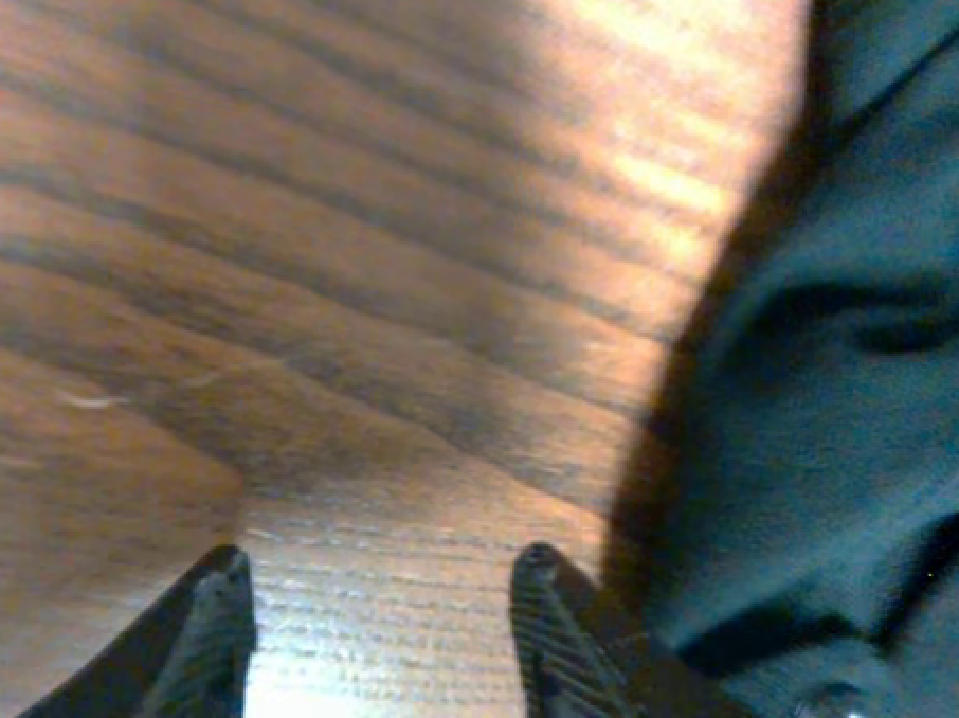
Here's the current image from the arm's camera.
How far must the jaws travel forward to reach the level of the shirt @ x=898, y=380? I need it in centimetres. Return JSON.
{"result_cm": 2.6}
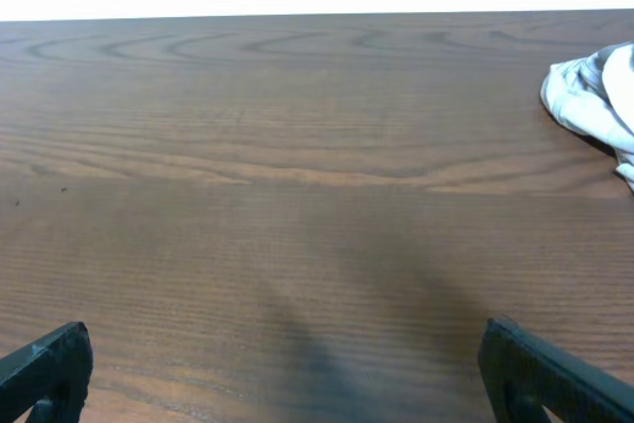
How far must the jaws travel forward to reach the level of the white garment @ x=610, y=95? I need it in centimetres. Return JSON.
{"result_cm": 25.7}
